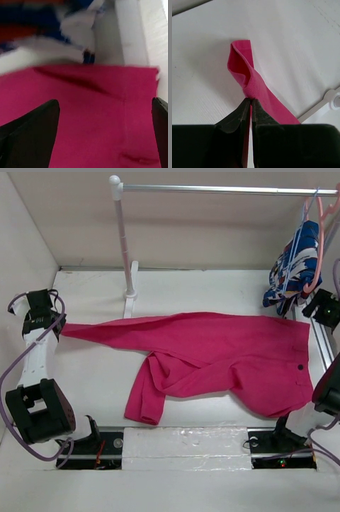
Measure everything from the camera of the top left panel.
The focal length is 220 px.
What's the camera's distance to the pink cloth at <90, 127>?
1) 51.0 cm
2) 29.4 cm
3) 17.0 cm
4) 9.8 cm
2) 29.4 cm
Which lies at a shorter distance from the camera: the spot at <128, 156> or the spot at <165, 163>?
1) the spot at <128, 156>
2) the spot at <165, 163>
2) the spot at <165, 163>
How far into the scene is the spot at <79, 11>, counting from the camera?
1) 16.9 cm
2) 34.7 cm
1) 16.9 cm
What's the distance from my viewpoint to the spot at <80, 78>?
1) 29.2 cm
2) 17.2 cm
1) 29.2 cm
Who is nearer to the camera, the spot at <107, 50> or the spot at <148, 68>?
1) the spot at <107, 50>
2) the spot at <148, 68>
2) the spot at <148, 68>
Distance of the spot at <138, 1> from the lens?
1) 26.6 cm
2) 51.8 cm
1) 26.6 cm
